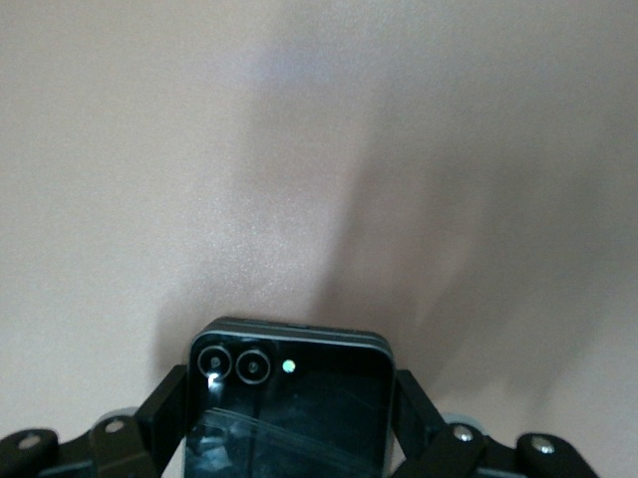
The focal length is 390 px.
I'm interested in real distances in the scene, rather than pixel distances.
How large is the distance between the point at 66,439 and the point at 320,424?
0.110 metres

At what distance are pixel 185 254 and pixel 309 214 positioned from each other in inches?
1.98

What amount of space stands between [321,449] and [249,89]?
0.132 metres

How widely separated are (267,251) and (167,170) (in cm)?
4.9

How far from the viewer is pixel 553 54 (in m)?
0.134

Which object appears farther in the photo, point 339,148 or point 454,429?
point 339,148

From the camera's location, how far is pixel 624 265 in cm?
13.8

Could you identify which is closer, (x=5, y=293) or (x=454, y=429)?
(x=454, y=429)

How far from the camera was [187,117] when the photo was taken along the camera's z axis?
0.144 metres

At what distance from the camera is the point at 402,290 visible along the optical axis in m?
0.144

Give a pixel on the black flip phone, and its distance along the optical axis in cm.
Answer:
(290, 408), 13.4 cm

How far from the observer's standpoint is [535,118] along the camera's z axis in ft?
0.446

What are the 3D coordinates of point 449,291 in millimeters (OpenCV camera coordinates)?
(47, 19, 143)

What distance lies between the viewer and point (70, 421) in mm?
158

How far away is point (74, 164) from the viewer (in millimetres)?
149

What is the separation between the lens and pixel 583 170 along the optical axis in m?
0.136

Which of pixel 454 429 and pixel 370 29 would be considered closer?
pixel 454 429

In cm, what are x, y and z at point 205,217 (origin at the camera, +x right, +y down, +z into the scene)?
(-4.4, -0.9, 14.7)
